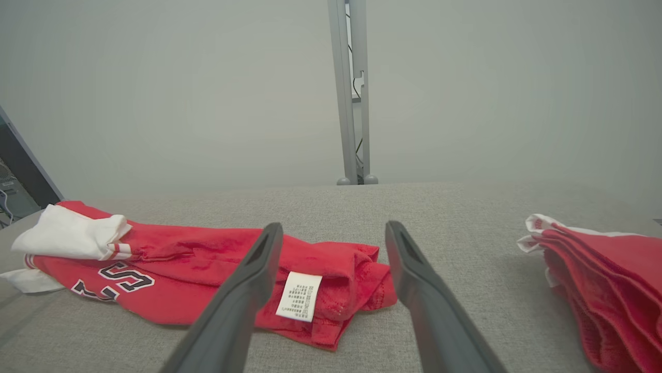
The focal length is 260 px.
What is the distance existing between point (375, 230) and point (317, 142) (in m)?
0.42

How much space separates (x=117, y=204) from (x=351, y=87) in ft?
1.76

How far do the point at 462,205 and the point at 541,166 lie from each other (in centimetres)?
46.6

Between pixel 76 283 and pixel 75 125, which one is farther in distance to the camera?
pixel 75 125

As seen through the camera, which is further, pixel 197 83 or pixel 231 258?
pixel 197 83

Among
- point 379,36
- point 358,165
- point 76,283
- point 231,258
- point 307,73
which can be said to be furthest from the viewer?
point 358,165

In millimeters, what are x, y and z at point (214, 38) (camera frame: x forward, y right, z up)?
(561, -257, 375)

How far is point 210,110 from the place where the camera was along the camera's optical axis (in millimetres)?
642

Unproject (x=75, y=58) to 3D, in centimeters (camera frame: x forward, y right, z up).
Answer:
(60.0, -63.1, 36.8)

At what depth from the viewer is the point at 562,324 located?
17.9cm

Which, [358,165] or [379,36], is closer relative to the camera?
[379,36]

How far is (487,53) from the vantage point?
515 millimetres

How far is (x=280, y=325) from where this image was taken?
191 mm

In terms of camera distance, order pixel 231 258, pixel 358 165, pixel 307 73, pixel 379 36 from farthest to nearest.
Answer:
pixel 358 165 > pixel 307 73 > pixel 379 36 > pixel 231 258

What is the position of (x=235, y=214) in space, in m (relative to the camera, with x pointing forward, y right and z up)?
(0.357, -0.132, -0.011)

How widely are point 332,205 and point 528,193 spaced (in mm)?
263

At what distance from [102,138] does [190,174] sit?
0.26 m

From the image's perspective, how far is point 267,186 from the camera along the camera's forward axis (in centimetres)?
73.8

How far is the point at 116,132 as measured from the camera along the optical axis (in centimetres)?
69.5

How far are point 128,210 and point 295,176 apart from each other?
0.39 m

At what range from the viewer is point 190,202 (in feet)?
1.37

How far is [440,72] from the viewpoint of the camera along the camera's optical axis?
0.55 meters

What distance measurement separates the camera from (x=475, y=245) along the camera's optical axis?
0.26 metres
